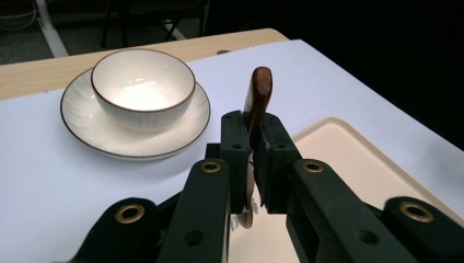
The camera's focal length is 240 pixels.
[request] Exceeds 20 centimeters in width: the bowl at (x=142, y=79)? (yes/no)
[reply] no
